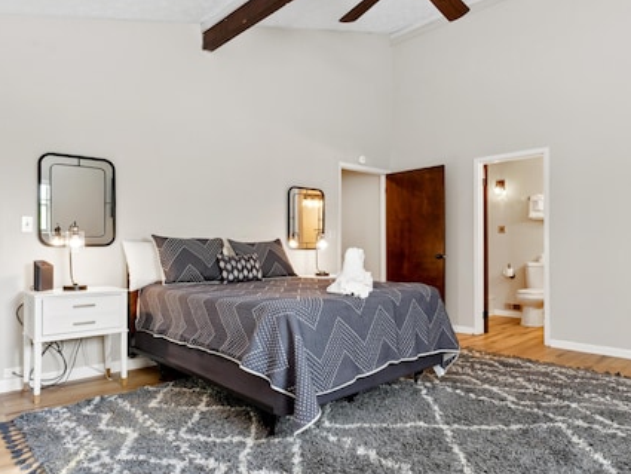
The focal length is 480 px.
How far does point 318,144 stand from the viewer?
5.19 m

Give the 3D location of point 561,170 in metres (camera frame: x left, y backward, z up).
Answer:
(-2.31, -4.54, 0.62)

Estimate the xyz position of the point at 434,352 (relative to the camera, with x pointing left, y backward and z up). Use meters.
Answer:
(-0.79, -3.19, -0.77)

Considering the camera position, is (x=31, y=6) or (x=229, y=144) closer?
(x=31, y=6)

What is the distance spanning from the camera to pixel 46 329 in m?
2.92

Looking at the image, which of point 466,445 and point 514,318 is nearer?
point 466,445

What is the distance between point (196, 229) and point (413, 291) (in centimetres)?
199

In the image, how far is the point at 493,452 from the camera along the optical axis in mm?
2185

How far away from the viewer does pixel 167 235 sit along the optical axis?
3941mm

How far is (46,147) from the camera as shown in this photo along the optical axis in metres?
3.36

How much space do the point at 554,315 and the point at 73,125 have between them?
14.6 feet

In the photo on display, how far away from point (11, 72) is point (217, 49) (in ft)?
5.60

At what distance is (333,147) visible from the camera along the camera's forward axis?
533 cm

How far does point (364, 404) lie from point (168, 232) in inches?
84.8

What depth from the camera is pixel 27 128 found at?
327 centimetres

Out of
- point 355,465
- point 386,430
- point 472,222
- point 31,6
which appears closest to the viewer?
point 355,465

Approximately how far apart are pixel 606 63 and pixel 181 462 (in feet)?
15.1

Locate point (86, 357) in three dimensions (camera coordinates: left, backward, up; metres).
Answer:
(1.71, -3.52, -0.90)

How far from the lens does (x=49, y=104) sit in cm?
337

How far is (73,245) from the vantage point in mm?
3268

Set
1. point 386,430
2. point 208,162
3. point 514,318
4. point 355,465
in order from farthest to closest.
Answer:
point 514,318, point 208,162, point 386,430, point 355,465

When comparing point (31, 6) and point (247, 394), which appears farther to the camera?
point (31, 6)

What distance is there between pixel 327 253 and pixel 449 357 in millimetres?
2165
